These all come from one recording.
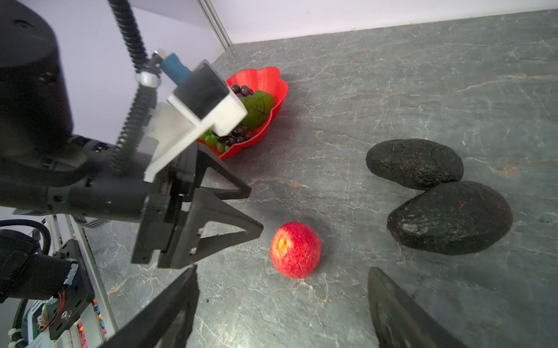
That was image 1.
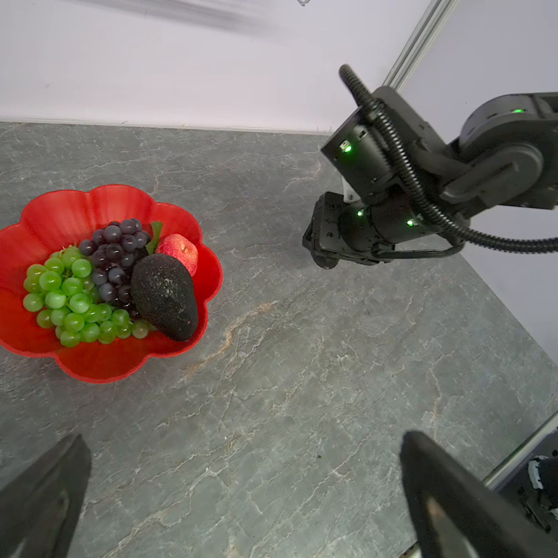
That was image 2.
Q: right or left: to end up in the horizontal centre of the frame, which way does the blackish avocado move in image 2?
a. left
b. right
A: b. right
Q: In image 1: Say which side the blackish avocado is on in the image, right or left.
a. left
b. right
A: b. right
